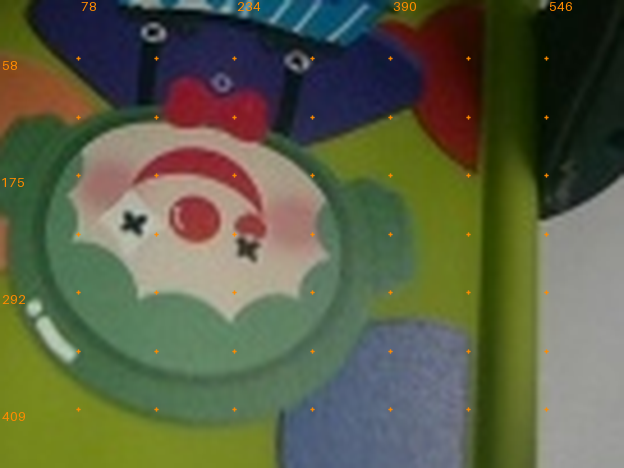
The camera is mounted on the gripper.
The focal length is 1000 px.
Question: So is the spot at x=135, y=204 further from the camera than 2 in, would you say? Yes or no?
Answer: Yes.

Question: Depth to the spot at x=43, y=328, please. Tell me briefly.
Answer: Maybe 3.5 in.

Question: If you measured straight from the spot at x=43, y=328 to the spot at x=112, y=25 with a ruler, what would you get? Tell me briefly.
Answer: Close to 1.4 in.

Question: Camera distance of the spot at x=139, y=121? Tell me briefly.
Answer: It's 4.0 in away.

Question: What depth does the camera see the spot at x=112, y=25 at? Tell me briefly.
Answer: That's 4.2 in.

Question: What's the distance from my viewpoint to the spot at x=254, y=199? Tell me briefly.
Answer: 3.9 in from the camera.

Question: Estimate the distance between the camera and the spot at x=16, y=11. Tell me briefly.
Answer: 4.2 in, roughly.

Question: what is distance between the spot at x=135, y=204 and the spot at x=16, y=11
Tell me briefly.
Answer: Just about 1.1 in.

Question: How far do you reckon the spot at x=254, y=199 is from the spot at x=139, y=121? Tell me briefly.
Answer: approx 0.6 in

